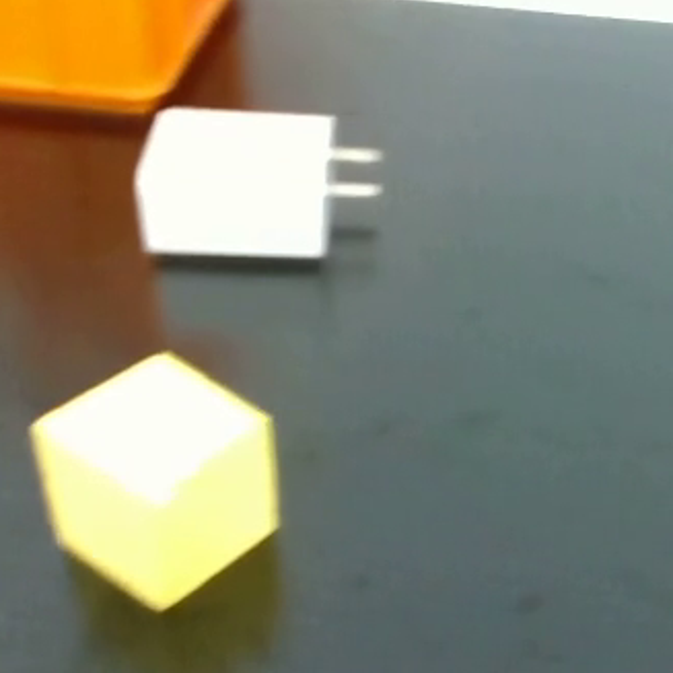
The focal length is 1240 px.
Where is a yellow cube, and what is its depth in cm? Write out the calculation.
Position in the image: (157, 462)
Endpoints: (108, 381), (215, 572)
Size in pixels = √((215 - 108)² + (572 - 381)²) = 219 px
Actual size ≈ 4.9 cm
Depth = focal length × actual size / size in pixels = 1240 × 4.9 / 219 = 27.7 cm
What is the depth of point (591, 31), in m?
0.54
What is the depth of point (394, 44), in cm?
51.0
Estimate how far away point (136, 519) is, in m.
0.27
